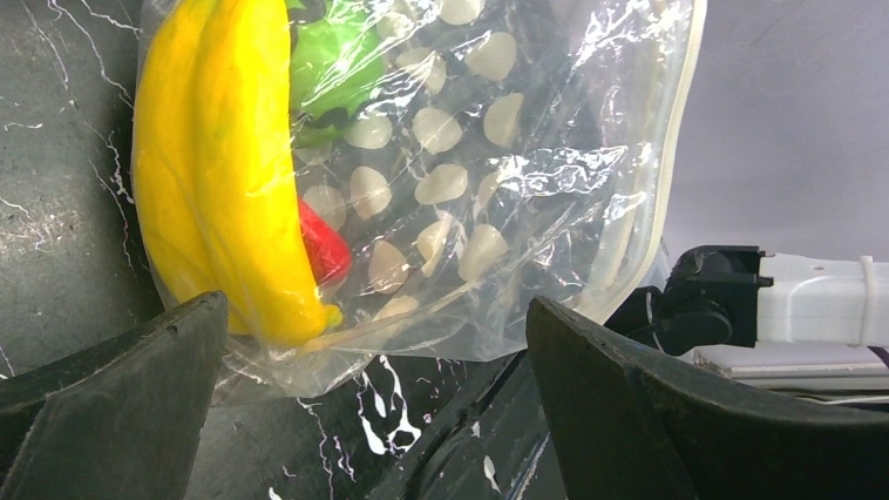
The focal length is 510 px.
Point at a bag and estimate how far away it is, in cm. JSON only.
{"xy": [438, 95], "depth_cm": 20.5}
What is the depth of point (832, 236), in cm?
61.2
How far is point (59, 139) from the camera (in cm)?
20.6
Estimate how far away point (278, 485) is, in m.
0.24
